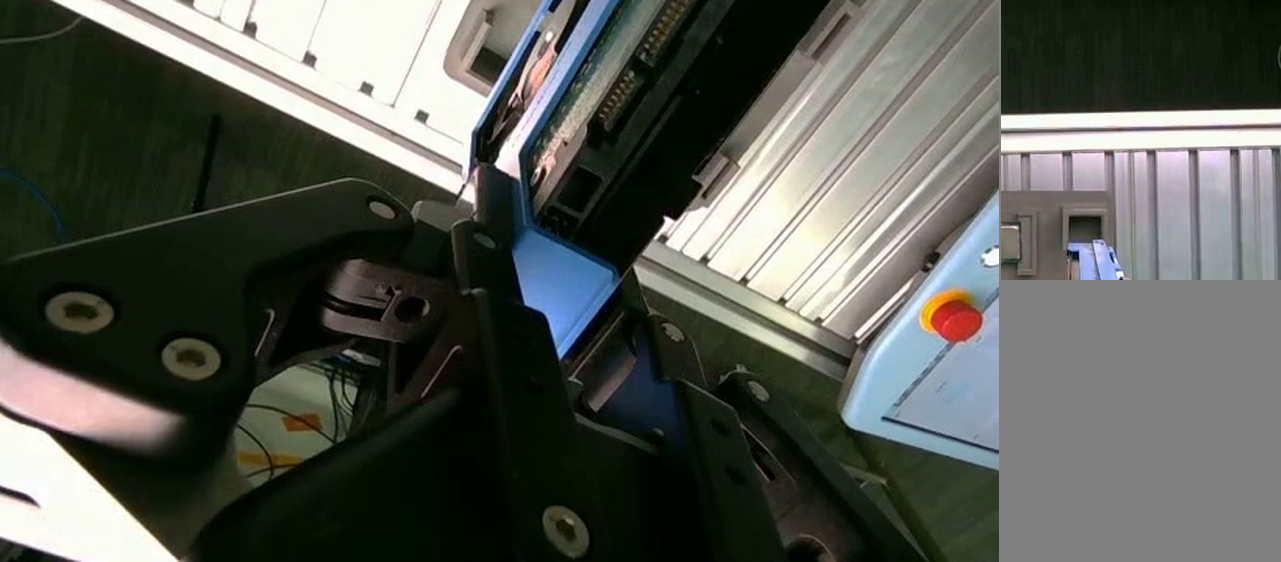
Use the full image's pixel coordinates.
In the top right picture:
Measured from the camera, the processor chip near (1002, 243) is 393 mm away.
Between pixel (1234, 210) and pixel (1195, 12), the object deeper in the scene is pixel (1195, 12).
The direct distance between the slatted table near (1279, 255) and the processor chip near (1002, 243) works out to 260 mm.
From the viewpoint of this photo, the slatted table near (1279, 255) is 452 mm away.
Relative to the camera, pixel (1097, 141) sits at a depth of 432 mm.
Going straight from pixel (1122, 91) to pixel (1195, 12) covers 304 mm.
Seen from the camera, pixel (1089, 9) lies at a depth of 1266 mm.
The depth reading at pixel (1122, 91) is 1270 mm.
